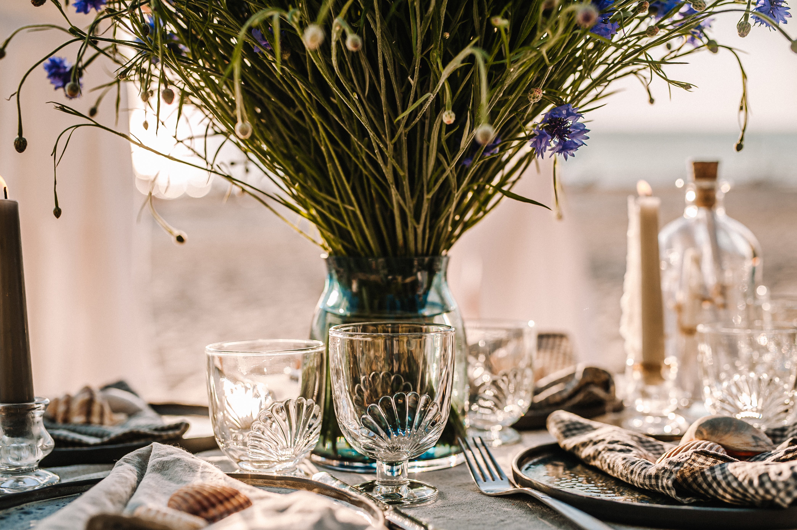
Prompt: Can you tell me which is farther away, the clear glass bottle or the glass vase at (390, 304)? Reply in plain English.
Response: The clear glass bottle sits farther back.

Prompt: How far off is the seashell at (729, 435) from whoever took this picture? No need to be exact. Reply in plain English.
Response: 755mm from the camera.

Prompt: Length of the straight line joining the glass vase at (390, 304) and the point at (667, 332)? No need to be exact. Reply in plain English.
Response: Roughly 378mm.

